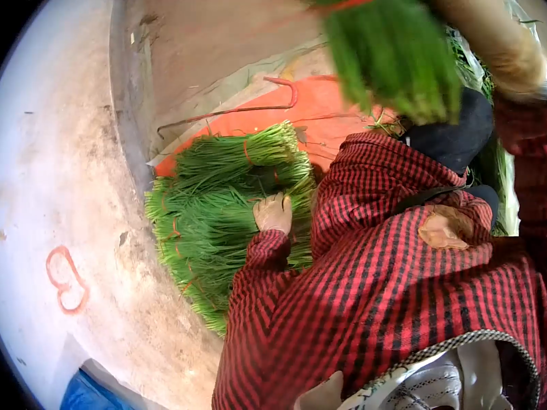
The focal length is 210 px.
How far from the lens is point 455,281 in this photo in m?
0.117

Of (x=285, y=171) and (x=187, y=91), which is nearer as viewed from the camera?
(x=285, y=171)

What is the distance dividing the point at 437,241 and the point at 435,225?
0.040 m

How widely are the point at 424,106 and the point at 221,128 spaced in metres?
0.752

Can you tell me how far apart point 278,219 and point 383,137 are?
1.069 feet

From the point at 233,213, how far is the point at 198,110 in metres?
0.505

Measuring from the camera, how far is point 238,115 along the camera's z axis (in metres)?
0.734

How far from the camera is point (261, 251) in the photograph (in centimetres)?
44.9

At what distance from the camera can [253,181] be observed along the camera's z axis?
2.249 ft

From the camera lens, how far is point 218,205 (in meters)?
0.651

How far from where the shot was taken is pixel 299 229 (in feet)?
1.941

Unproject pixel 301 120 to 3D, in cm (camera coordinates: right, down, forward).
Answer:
(9.0, -28.9, 67.3)

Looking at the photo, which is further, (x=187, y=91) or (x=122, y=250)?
(x=187, y=91)

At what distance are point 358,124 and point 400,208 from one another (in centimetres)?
47.5

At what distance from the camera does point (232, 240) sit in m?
0.611

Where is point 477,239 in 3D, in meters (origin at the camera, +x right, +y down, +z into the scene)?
(0.267, 0.045, 0.175)

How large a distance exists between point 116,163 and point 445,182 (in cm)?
111.3

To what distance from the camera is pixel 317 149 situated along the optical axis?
2.277ft

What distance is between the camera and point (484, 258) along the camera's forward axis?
0.385 feet

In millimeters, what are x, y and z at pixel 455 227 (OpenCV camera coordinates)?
(217, 27, 181)

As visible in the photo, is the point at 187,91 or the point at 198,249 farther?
the point at 187,91
